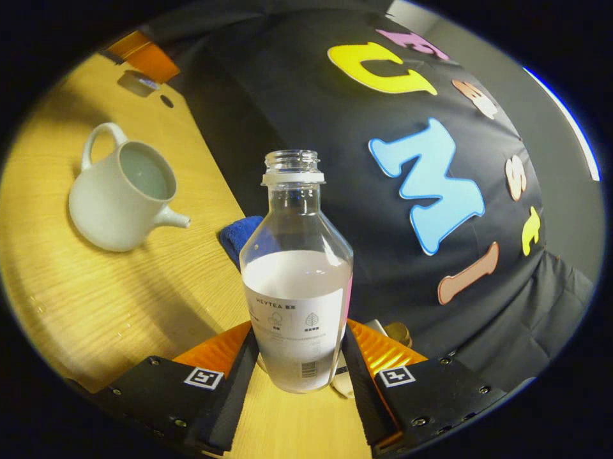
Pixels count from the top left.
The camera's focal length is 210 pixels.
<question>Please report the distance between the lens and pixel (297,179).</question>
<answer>88 millimetres</answer>
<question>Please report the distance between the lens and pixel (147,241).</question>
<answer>175 millimetres</answer>
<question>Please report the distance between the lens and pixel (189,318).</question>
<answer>172 millimetres</answer>
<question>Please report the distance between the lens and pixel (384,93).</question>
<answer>398 millimetres</answer>
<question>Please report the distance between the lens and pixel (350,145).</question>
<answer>422 millimetres</answer>
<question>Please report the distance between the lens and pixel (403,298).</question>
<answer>508 millimetres</answer>
